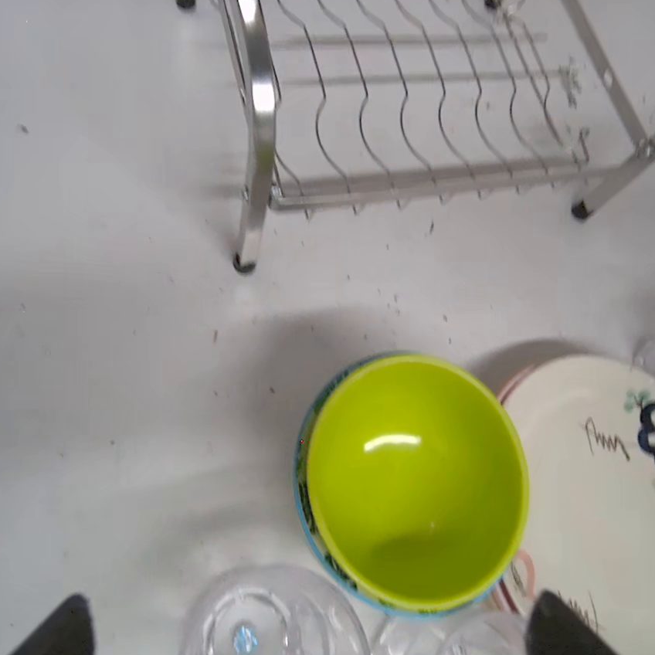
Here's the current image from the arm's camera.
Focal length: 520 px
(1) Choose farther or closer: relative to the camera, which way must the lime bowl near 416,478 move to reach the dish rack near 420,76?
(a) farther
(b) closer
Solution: a
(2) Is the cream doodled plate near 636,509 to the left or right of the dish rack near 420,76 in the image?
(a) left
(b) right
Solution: b
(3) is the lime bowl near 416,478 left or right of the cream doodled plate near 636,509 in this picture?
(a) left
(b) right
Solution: a
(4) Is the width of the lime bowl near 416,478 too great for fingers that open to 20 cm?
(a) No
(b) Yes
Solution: a
